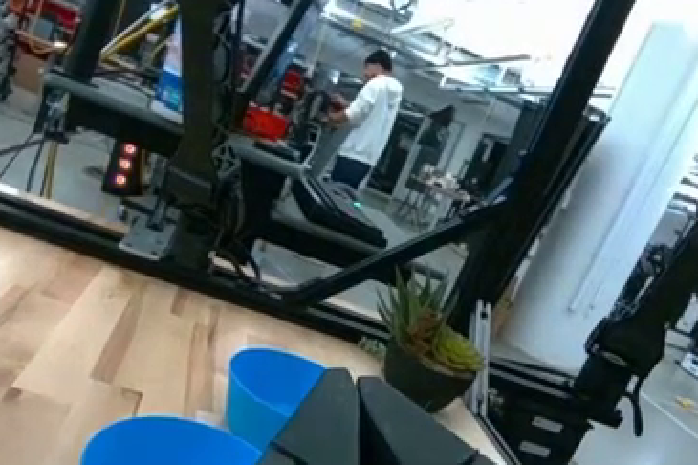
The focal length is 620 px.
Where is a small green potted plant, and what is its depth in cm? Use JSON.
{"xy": [435, 360], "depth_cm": 84.1}
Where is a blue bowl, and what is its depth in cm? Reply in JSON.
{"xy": [161, 462], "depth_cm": 41.3}
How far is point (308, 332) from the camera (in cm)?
101.0
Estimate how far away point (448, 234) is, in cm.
96.5
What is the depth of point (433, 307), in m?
0.879
